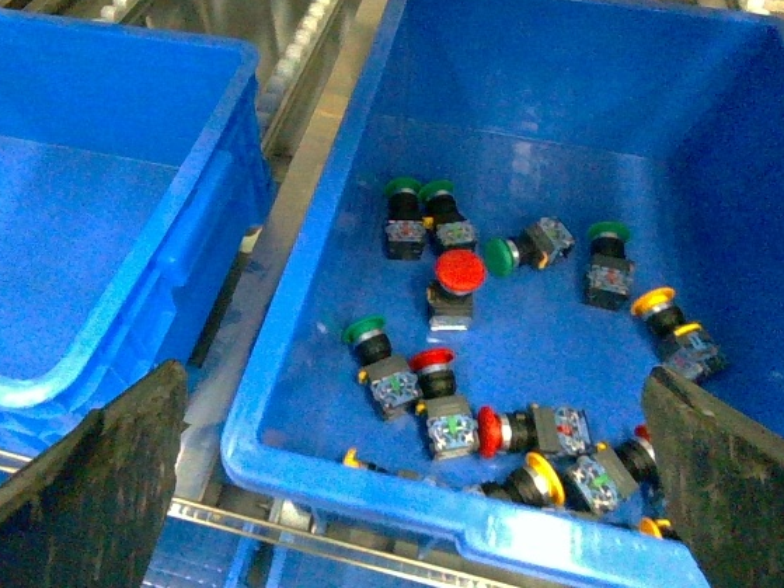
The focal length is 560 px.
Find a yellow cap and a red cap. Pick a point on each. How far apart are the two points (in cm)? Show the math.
Yellow cap: at (654, 301), depth ≈ 48.4 cm
Red cap: at (459, 270), depth ≈ 45.0 cm
Offset in the image plane ≈ 17.8 cm
Depth offset = 48.4 − 45.0 = 3.4 cm
Total distance = √(offset in the image plane² + depth offset²) = √(17.8² + 3.4²) = 18.1 cm
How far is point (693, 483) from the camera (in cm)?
9.1
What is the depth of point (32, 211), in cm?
56.9
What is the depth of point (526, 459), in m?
0.40
